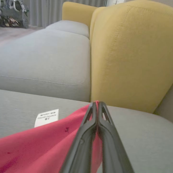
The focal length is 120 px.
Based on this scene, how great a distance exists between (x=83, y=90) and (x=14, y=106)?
303 mm

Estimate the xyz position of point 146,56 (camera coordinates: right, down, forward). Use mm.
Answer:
(198, -100, 383)

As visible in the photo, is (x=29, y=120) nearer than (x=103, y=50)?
Yes

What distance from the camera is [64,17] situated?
253.4 cm

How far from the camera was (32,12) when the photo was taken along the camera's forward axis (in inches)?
124.84

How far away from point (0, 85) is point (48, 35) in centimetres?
66.0

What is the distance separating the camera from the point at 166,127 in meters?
0.35

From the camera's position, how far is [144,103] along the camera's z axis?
1.610 feet

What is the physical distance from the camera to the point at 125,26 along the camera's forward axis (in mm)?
365

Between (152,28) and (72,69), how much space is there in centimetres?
38.2

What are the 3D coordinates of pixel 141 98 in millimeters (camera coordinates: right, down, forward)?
(231, 49, 475)

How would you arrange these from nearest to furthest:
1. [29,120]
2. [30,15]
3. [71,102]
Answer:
[29,120]
[71,102]
[30,15]

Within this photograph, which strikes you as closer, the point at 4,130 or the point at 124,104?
the point at 4,130

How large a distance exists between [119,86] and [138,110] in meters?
0.16

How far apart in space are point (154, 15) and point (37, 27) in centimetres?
346.2

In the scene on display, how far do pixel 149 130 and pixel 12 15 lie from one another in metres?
3.43

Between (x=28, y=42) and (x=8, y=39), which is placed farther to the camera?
(x=8, y=39)

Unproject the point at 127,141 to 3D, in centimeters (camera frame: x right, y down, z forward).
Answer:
(9.7, 13.0, 26.5)

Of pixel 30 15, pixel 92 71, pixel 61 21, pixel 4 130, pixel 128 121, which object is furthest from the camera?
pixel 30 15

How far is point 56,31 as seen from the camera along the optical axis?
1.25 metres

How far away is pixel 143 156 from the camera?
0.775ft

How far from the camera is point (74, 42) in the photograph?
1026mm

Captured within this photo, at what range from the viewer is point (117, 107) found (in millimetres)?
412
